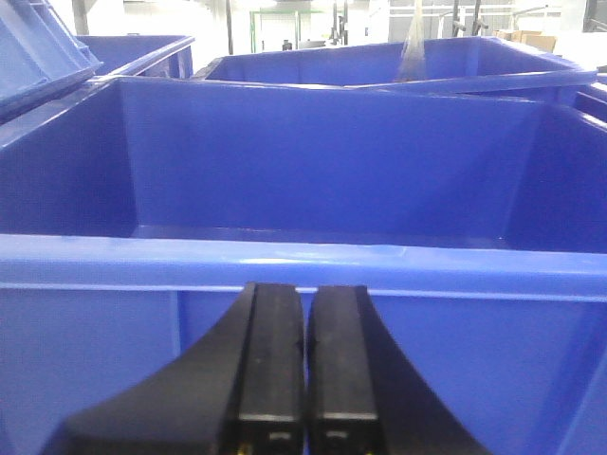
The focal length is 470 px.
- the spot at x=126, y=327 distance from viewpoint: 19.5 centimetres.
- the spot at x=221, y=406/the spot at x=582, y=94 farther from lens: The spot at x=582, y=94.
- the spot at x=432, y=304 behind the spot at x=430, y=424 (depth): 12.4 centimetres.
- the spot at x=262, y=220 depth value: 53.3 centimetres.
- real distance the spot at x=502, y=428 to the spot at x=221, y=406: 22.4 centimetres.
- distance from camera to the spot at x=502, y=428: 23.8 centimetres.
